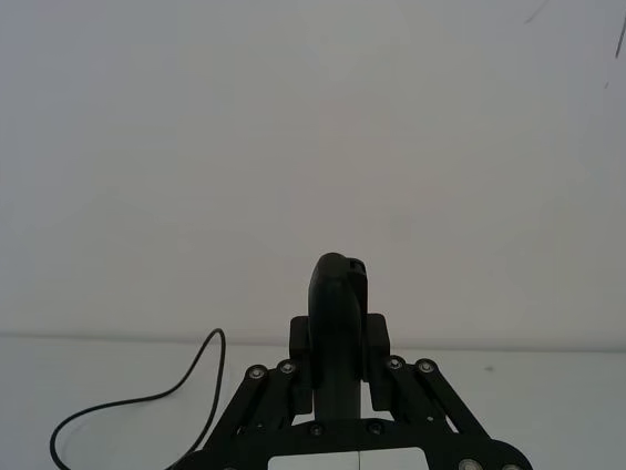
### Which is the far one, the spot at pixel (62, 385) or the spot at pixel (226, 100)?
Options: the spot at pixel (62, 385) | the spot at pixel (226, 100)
the spot at pixel (62, 385)

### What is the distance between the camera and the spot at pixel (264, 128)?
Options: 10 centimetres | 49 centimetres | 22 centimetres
49 centimetres

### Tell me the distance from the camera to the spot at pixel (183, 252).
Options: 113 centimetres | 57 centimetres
57 centimetres

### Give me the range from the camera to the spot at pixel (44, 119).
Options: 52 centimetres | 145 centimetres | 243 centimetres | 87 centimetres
52 centimetres

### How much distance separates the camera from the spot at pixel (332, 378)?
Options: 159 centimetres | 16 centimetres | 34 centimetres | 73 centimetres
16 centimetres

